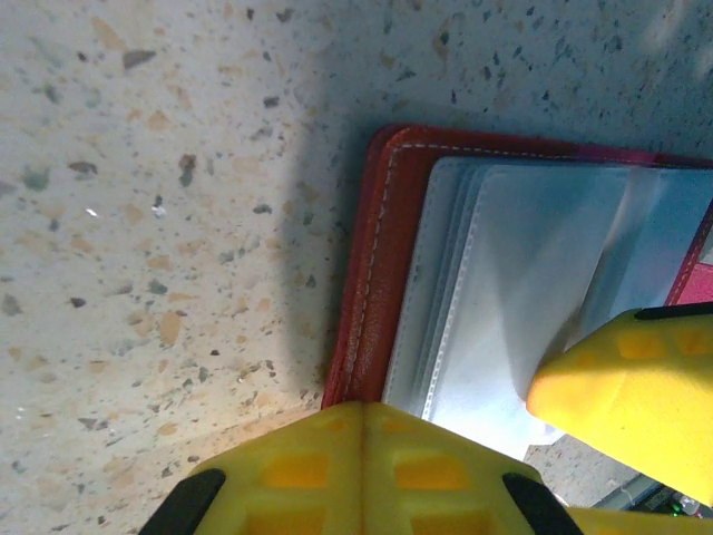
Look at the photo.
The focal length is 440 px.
### Tell me the distance from the viewpoint to pixel (136,367). Use mm.
66

### What's the camera depth reading for pixel (169,77) in mm?
54

### When you look at this picture and think about how far things are from the camera, which would you say is nearer, pixel (603,93) or pixel (20,515)?
pixel (20,515)

